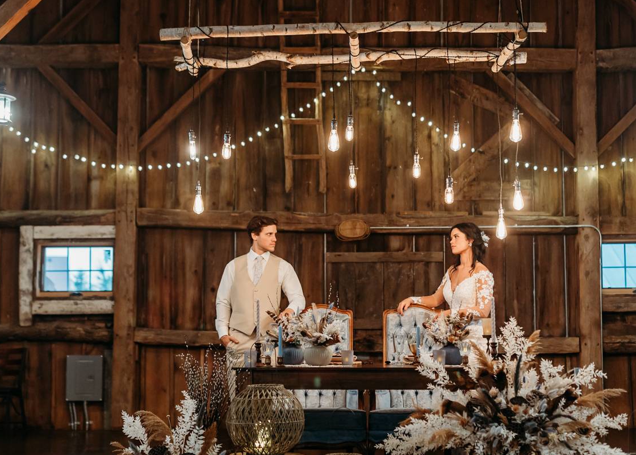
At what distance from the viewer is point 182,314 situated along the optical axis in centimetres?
813

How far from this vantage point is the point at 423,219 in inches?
314

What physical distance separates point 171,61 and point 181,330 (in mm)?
2630

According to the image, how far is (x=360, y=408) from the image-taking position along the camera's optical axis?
231 inches

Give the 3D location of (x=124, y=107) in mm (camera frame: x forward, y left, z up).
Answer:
(8196, 1877, 1159)

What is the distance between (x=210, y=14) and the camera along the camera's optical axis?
27.6ft

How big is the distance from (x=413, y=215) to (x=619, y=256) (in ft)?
6.85

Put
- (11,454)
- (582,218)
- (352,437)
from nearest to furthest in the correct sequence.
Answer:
(352,437)
(11,454)
(582,218)

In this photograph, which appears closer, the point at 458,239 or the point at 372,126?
the point at 458,239

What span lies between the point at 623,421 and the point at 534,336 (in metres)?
0.57

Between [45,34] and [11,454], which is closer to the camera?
[11,454]

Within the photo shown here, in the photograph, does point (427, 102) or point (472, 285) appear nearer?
point (472, 285)

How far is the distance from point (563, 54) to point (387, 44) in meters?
1.72

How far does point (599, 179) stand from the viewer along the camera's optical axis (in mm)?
8057

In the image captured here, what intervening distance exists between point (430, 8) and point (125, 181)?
346 cm

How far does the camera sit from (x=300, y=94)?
317 inches

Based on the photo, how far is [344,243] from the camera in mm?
8059

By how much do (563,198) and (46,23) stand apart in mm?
5456

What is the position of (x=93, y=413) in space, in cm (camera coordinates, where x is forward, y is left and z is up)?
(814, 219, -181)

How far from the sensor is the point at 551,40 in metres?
8.20

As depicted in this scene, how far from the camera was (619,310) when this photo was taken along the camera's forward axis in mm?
7861

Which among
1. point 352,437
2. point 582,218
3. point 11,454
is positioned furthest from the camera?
point 582,218

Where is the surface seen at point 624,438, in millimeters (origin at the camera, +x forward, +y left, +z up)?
(7145, -2719, -1868)
